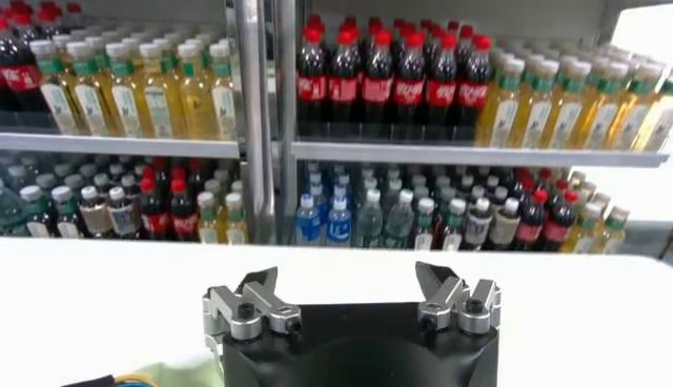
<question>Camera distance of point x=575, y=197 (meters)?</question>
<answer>0.845 meters.</answer>
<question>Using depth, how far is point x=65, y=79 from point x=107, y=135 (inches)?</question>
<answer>5.3 inches.</answer>
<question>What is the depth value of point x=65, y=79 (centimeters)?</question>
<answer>73.7 centimeters.</answer>
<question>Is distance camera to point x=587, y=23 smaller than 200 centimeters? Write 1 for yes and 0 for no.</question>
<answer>1</answer>
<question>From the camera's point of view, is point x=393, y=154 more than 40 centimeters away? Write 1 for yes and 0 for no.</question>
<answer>1</answer>
